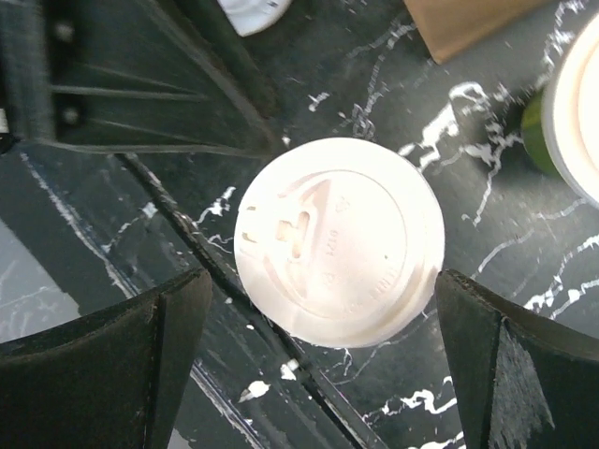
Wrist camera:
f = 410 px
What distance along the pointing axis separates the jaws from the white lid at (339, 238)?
Looks like 1.1cm.

